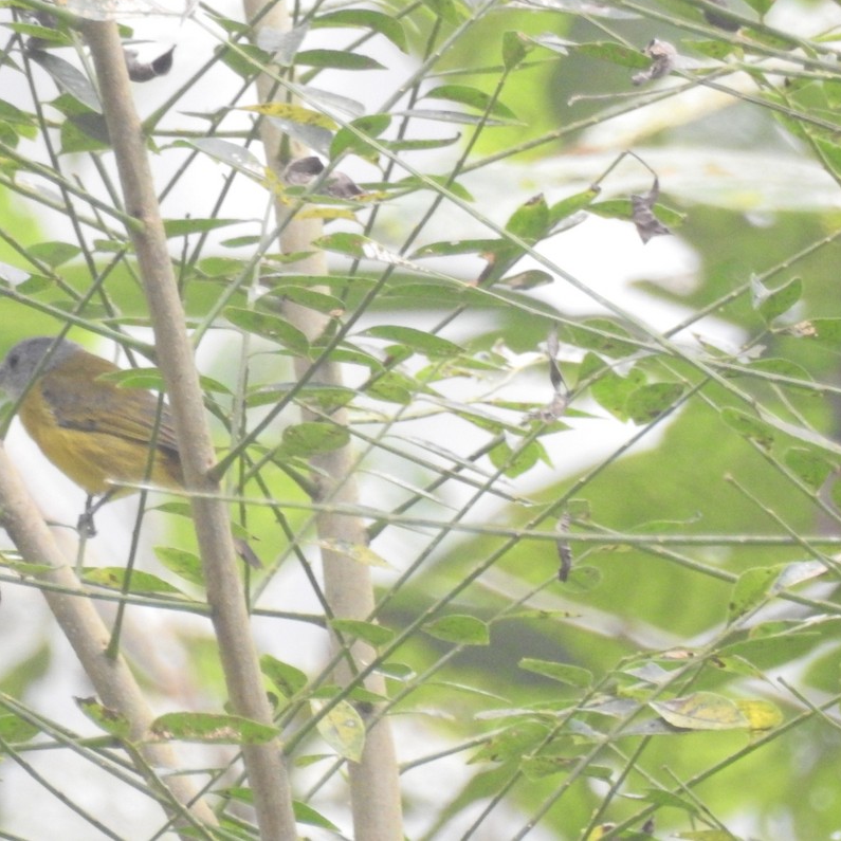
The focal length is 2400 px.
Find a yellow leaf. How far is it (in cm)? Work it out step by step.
Location: (294, 113)
Opposite edges: (242, 107), (337, 125)
Size in the image = √((337 − 242)² + (125 − 107)²) = 97 px
Real size ≈ 4.0 cm
Depth = focal length × real size / size in the image = 2400 × 4.0 / 97 = 99.0 cm
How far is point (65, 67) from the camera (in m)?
1.034
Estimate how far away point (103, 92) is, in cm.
101.6
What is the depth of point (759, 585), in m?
1.027
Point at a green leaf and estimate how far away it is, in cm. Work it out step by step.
Location: (212, 728)
Opposite edges: (152, 725), (278, 733)
Size in the image = √((278 − 152)² + (733 − 725)²) = 126 px
Real size ≈ 5.3 cm
Depth = focal length × real size / size in the image = 2400 × 5.3 / 126 = 101.0 cm
